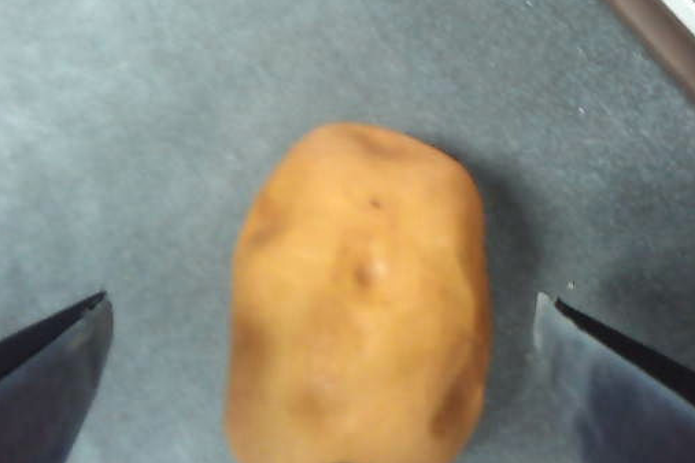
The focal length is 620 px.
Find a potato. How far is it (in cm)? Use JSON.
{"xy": [362, 332], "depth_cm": 12.6}
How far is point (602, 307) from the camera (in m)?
0.168
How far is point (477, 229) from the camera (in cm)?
14.1
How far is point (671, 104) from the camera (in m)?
0.174
